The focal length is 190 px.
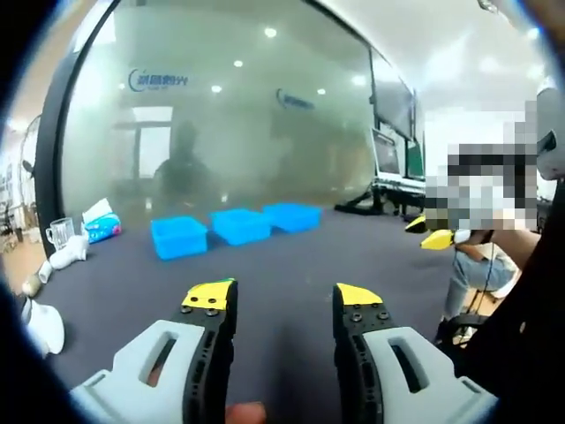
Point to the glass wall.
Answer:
[221,115]

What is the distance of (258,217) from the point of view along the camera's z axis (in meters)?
0.52

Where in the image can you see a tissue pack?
(99, 223)

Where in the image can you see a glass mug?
[58,233]

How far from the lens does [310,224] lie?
1.850ft

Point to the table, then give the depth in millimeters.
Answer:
(291, 265), 334 millimeters

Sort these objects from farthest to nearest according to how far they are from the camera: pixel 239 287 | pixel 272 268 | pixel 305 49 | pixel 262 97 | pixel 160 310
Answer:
1. pixel 305 49
2. pixel 262 97
3. pixel 272 268
4. pixel 239 287
5. pixel 160 310

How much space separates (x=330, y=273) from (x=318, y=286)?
0.05 m

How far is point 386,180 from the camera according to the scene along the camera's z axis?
2.404 feet

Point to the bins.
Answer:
(234,230)

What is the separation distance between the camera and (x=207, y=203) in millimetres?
646

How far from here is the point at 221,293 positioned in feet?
0.27

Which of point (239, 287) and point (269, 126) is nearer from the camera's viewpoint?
point (239, 287)

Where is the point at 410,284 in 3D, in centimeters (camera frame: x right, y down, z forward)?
(19.9, 13.0, 23.7)

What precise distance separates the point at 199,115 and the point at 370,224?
28.36 inches

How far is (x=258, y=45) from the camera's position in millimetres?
630

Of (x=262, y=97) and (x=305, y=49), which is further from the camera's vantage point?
(x=305, y=49)

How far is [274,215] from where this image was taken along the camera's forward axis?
1.908ft

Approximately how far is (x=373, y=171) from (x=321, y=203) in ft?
2.08

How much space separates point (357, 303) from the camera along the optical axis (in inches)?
3.03

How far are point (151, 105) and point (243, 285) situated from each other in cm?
64.1

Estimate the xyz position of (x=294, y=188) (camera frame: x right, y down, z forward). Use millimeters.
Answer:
(27, -78, 888)
